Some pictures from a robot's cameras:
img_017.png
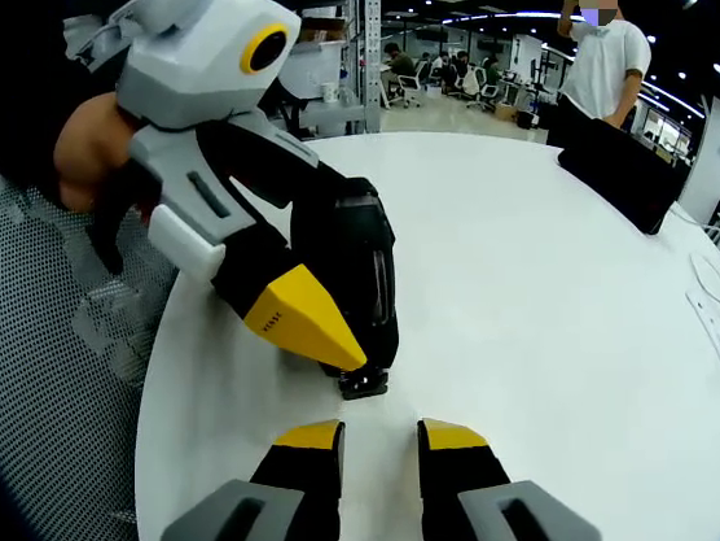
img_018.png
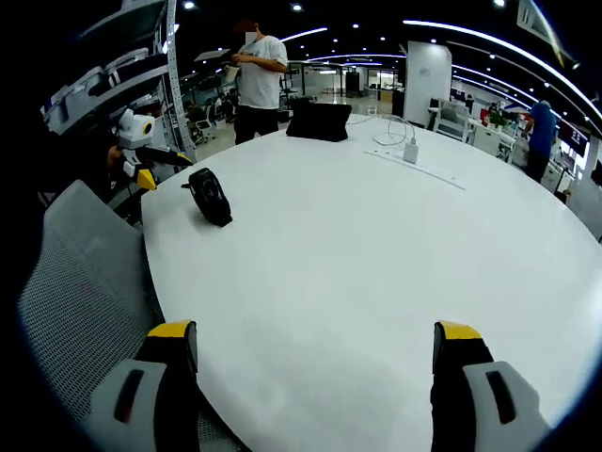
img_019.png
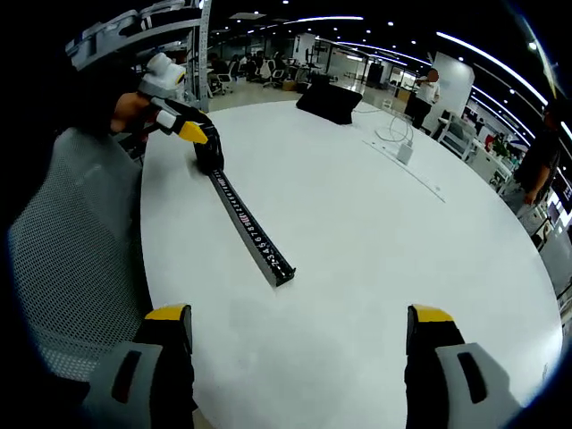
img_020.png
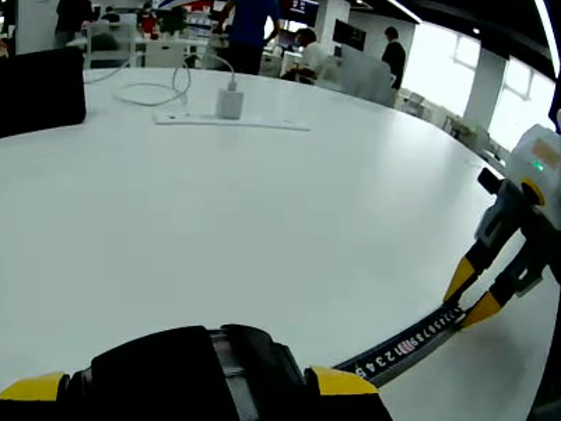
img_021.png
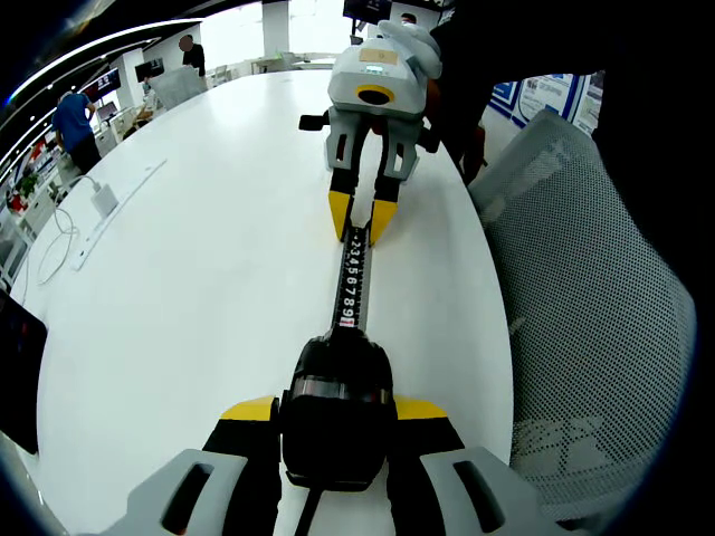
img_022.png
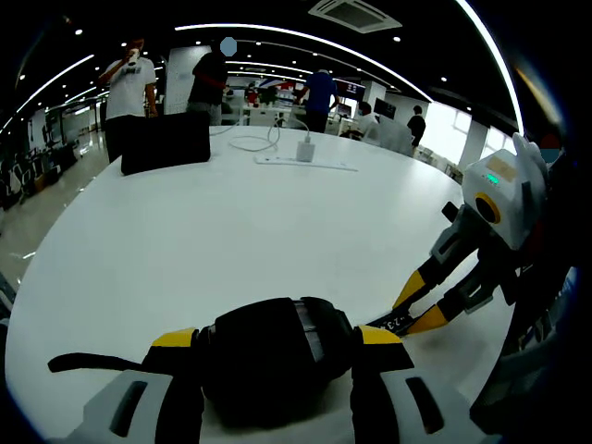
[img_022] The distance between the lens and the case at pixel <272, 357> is 6.3 cm.
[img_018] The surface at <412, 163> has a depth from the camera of 45.9 cm.
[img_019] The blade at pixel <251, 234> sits 23.5 cm from the camera.
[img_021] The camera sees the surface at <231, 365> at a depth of 16.3 cm.
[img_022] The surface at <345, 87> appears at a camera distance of 300.5 cm.
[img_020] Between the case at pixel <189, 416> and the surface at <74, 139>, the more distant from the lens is the surface at <74, 139>.
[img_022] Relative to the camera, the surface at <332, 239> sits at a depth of 25.7 cm.
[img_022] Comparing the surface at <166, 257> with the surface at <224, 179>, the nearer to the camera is the surface at <166, 257>.
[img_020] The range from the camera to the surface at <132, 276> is 18.1 cm.
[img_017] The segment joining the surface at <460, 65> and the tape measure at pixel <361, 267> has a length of 534.8 cm.
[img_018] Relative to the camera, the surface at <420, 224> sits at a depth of 28.8 cm.
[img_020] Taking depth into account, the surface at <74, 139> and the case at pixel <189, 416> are 39.3 cm apart.
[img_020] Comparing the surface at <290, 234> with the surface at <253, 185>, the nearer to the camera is the surface at <290, 234>.
